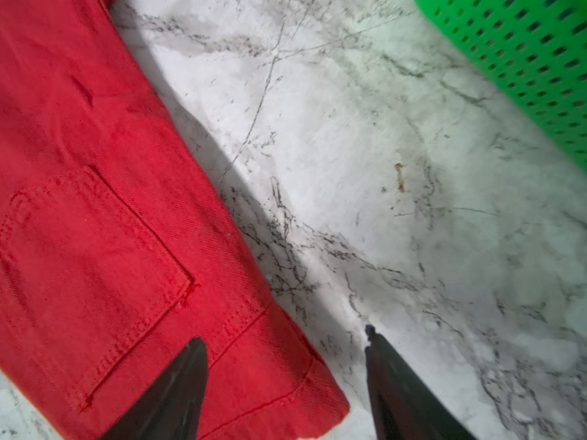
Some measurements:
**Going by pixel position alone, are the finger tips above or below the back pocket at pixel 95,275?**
below

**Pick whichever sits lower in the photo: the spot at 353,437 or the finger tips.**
the spot at 353,437

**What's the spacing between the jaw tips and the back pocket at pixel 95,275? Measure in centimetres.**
14.0 cm

